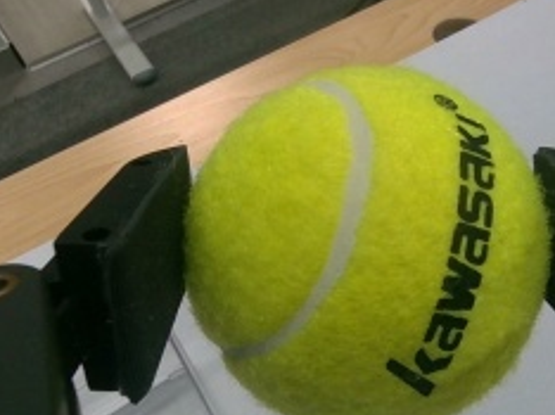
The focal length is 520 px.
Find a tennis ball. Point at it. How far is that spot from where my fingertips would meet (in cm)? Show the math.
Where the fingertips would meet: at (350, 205), depth: about 10.8 cm
Tennis ball: at (366, 252), depth: about 8.1 cm
Forward = object depth - fingertip depth = 8.1 - 10.8 = -2.7 cm
Right of the fingertips: about 0.1 cm
Down from the fingertips: about 0.9 cm
Distance = sqrt(forward^2 + right^2 + down^2) = sqrt((-2.7)^2 + 0.1^2 + 0.9^2) = 2.8 cm
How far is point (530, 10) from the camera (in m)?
0.439
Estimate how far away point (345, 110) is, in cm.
8.9
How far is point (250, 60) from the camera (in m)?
1.578
